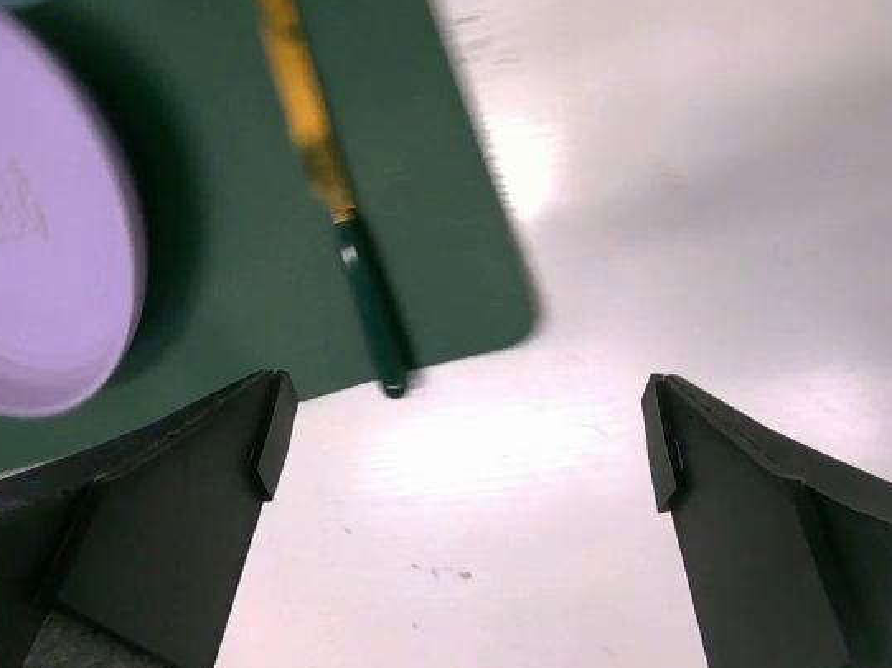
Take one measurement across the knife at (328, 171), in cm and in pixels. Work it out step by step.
Physical size ~ 1.8 cm
Edges: (308, 178), (347, 165)
Size in the image = sqrt((347 - 308)**2 + (178 - 165)**2) = 41 px
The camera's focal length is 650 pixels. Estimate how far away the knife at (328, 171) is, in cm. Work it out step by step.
Distance from the camera = focal length * physical size / size in the image = 650 * 1.8 / 41 = 28.5 cm
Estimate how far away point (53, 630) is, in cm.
7.4
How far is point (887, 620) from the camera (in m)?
0.062
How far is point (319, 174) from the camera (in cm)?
27.3
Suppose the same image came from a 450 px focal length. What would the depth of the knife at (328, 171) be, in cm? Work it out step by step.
Distance from the camera = focal length * physical size / size in the image = 450 * 1.8 / 41 = 19.8 cm
